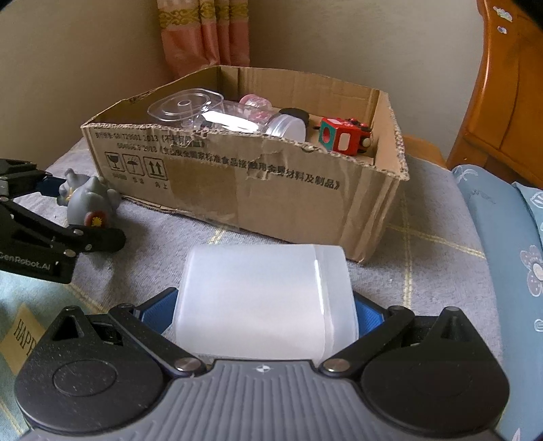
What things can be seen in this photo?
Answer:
An open brown box with small items inside, a rounded whitish object, black gripper parts, a grey cloth-like surface, a curtain and wooden furniture
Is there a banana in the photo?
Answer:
No
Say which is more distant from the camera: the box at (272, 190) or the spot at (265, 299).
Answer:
box
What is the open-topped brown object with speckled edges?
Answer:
A box
